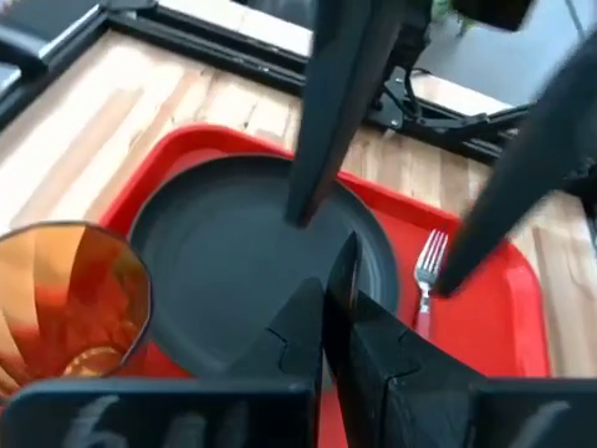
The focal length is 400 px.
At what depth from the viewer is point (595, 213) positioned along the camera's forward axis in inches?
23.15

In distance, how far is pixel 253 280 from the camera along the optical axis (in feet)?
1.260

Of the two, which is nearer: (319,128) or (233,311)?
(319,128)

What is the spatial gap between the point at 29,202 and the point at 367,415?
414 mm

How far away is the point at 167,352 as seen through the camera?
0.981 feet

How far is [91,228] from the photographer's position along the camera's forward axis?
20.6cm

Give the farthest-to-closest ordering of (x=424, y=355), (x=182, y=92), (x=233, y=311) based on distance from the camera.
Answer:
(x=182, y=92), (x=233, y=311), (x=424, y=355)

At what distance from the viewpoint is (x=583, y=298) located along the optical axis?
48.8 cm

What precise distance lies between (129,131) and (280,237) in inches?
8.53

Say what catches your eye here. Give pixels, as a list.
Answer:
- spoon (345, 269)

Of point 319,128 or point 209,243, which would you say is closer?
point 319,128

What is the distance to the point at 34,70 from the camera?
44.4 centimetres

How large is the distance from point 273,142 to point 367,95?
1.352ft

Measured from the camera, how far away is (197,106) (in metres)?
0.511

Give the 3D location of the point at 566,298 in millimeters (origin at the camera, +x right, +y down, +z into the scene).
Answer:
(319, 88, 481)

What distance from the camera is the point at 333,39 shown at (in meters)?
0.089

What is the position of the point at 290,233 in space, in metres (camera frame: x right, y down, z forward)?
(-0.009, 0.010, 0.425)
